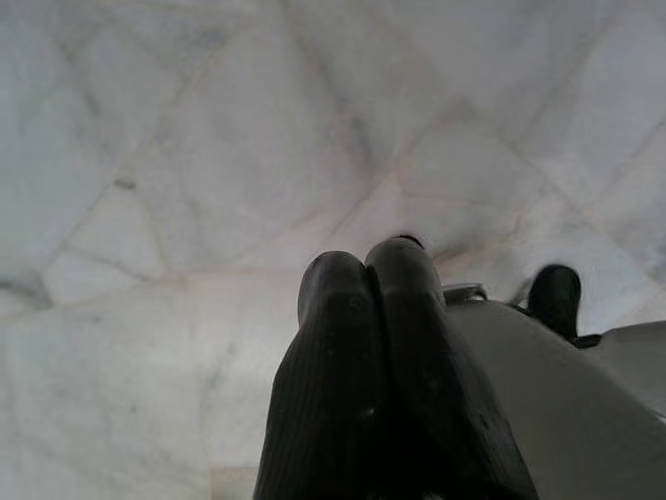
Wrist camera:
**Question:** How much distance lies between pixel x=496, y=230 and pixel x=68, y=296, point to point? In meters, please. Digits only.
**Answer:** 0.666

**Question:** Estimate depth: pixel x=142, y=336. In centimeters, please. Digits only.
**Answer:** 66.6

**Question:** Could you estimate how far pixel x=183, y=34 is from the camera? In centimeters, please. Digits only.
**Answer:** 61.3

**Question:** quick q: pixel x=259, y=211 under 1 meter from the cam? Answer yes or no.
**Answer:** Yes

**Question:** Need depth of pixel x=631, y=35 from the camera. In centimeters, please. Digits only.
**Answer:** 59.5

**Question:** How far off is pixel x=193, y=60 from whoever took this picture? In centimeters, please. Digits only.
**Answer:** 61.7

